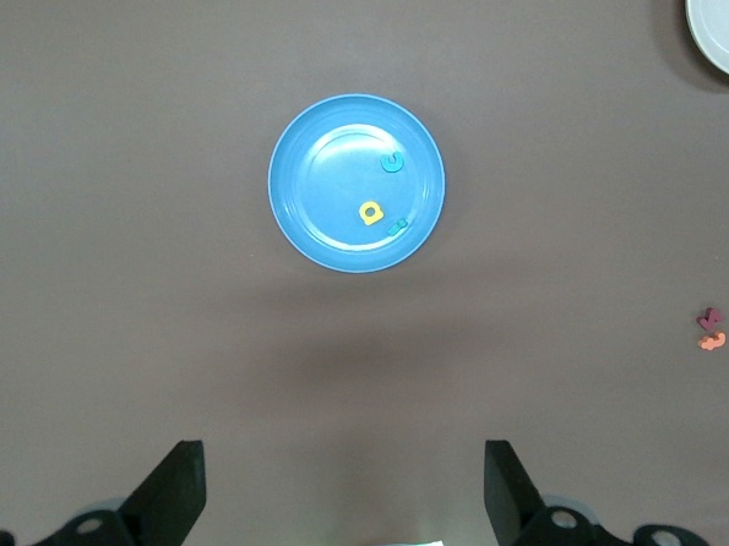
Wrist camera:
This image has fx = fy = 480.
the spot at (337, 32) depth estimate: 52 cm.
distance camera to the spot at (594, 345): 59 cm.
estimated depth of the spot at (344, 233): 56 cm.
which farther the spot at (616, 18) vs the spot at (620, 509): The spot at (620, 509).
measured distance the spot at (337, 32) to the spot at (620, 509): 72 cm.
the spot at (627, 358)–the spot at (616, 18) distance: 40 cm.
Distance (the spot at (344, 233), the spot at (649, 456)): 51 cm.
